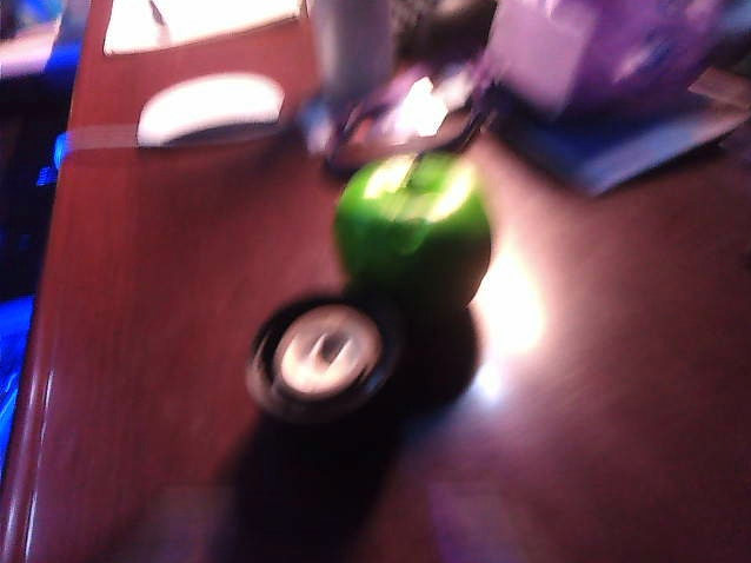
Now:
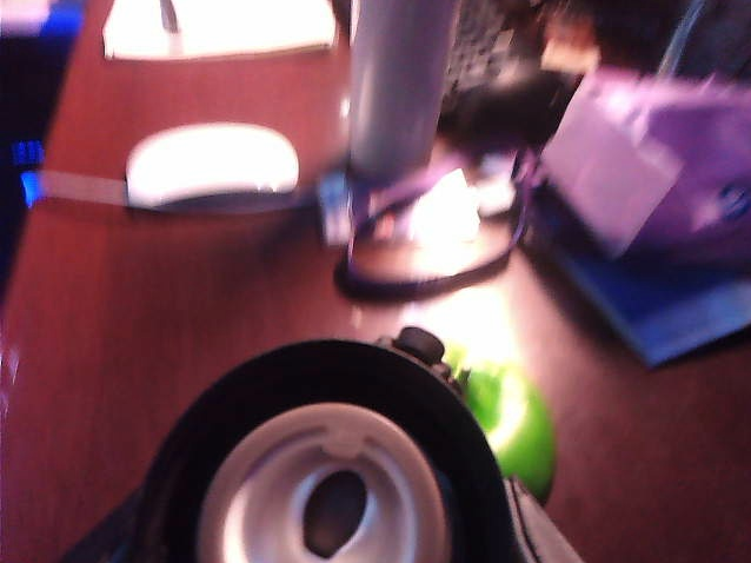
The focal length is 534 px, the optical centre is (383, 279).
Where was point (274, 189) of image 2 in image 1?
[261, 120]
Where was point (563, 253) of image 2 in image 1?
[513, 131]
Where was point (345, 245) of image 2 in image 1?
[326, 152]
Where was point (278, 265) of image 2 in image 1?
[271, 173]
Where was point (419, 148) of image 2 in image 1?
[382, 72]
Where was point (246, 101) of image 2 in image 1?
[230, 67]
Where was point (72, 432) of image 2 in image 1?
[119, 297]
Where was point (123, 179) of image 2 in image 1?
[134, 130]
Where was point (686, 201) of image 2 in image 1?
[602, 56]
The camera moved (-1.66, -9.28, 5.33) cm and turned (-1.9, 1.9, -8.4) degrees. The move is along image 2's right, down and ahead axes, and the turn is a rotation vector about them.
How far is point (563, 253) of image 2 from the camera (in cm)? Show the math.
Same point in image 1: (513, 131)
Lens distortion: small
Corrected for the turn = (513, 131) rotated by (1.9, -1.9, 8.4) degrees = (517, 133)
Disparity in y = 133 - 253 = -120 px
Pixels from centre = 133 - 279 = -146 px
Depth = (focal length × move down - pixels from centre × move ahead) / disparity = (534 × (-9.28) - (-146) × 5.33) / (-120) = (-4955.52 - (-778.18)) / (-120) = -4177.34 / (-120) = 34.8 cm
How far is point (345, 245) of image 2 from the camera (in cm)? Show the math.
Same point in image 1: (326, 152)
Lens distortion: small
Corrected for the turn = (326, 152) rotated by (1.9, -1.9, 8.4) degrees = (328, 124)
Disparity in y = 124 - 245 = -121 px
Pixels from centre = 124 - 279 = -155 px
Depth = (focal length × move down - pixels from centre × move ahead) / disparity = (534 × (-9.28) - (-155) × 5.33) / (-121) = (-4955.52 - (-826.15)) / (-121) = -4129.37 / (-121) = 34.1 cm
